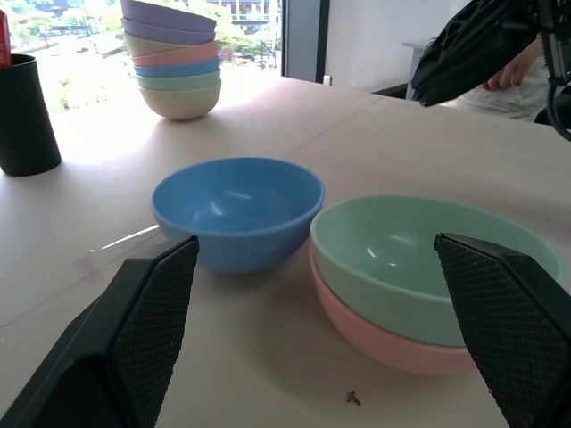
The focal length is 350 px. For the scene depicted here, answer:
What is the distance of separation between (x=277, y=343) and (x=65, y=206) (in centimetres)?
27.5

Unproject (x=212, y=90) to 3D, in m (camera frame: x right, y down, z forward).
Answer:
(-0.110, -0.194, 0.536)

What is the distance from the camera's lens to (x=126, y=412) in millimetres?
62

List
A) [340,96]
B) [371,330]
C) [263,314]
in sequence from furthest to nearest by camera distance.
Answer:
[340,96]
[263,314]
[371,330]

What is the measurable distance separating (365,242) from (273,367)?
0.118 metres

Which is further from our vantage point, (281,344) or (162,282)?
(281,344)

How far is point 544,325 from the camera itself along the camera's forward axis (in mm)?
61

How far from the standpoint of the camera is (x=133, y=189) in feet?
1.261

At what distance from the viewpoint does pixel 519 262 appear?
0.240 feet

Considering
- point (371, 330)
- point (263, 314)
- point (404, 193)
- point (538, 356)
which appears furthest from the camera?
point (404, 193)

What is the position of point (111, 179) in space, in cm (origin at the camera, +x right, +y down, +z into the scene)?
(-20.1, -4.3, 40.5)

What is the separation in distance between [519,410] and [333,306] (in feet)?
0.423

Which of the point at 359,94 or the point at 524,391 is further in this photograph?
the point at 359,94

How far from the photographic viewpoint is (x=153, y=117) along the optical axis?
581 millimetres

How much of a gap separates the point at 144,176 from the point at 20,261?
159 millimetres

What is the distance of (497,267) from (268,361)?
166 mm

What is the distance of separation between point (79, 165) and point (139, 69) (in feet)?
0.593

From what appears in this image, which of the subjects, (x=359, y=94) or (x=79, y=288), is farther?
(x=359, y=94)

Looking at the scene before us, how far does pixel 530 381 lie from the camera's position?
0.064 metres

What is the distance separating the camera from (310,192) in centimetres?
29.2

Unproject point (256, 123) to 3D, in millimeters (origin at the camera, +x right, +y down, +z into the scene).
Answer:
(-45, -149, 560)

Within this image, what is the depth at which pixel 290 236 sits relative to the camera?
0.240 meters

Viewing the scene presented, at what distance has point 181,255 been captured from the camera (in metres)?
0.088
